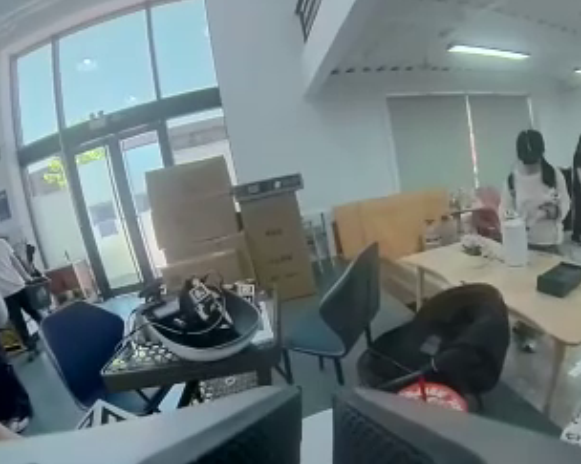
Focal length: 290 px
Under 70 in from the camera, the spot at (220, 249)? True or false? False.
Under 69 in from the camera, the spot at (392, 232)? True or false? False.
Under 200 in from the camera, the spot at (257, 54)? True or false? True.
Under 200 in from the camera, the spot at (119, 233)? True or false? True.
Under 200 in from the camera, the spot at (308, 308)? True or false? True.
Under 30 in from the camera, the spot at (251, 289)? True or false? False.
